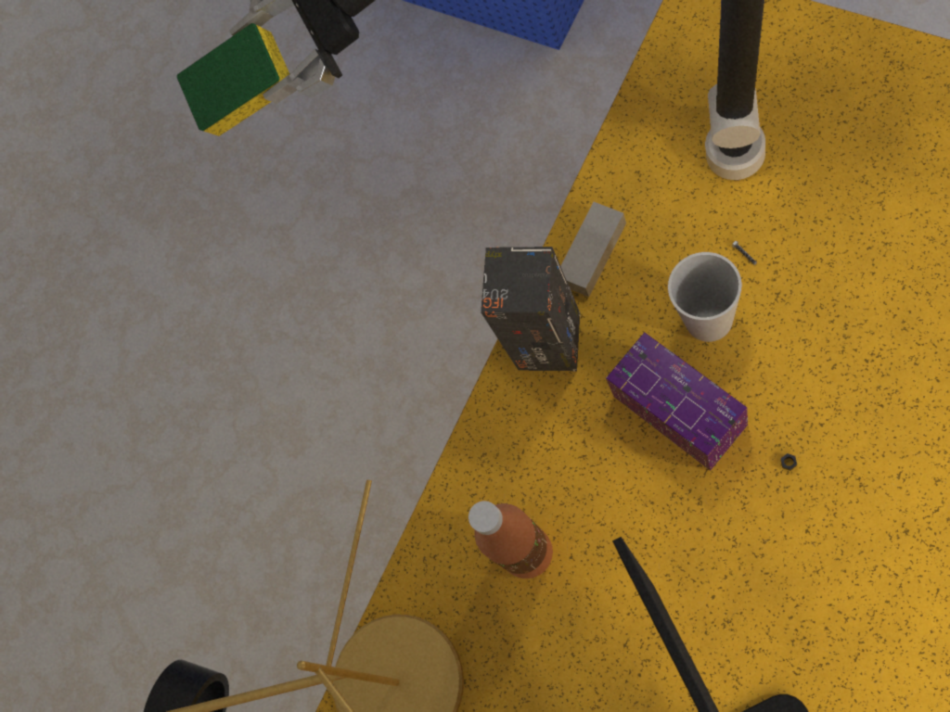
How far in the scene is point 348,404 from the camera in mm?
2282

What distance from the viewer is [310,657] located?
2156mm

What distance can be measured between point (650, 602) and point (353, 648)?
0.544 meters

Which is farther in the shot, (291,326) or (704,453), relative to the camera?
(291,326)

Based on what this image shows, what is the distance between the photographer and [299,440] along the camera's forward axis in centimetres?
228.2

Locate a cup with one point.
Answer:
(705, 294)

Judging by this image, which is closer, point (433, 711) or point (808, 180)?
point (433, 711)

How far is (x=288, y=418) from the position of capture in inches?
90.56

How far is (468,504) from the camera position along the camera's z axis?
143.5 cm

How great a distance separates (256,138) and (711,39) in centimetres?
120.5

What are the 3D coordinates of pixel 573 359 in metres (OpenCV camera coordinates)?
(0.114, 0.004, 1.428)

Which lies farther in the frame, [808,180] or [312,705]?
[312,705]

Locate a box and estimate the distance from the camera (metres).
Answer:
[531,308], 1.264 metres

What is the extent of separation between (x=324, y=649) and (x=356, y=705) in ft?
2.609

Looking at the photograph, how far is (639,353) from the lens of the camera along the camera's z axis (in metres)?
1.363

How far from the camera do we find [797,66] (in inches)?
59.41

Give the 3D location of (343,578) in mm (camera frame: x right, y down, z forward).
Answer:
(-232, 392, 2186)

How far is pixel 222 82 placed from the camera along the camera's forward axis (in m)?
1.272

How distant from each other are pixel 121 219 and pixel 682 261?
1.510 metres
